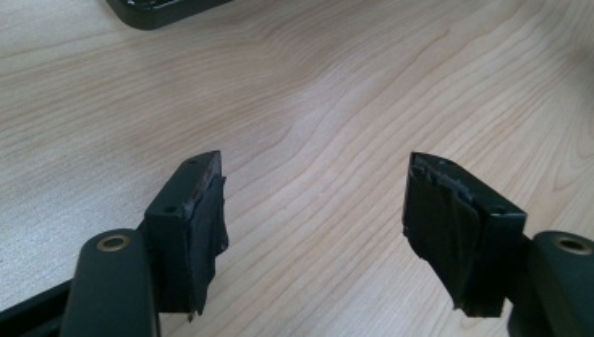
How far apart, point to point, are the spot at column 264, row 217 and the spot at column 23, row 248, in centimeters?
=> 9
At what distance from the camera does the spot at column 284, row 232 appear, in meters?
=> 0.16
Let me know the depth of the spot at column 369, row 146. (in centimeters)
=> 19
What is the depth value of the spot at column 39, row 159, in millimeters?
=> 128
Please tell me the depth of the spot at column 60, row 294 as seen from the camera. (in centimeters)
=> 6
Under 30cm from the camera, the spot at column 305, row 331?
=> Yes.
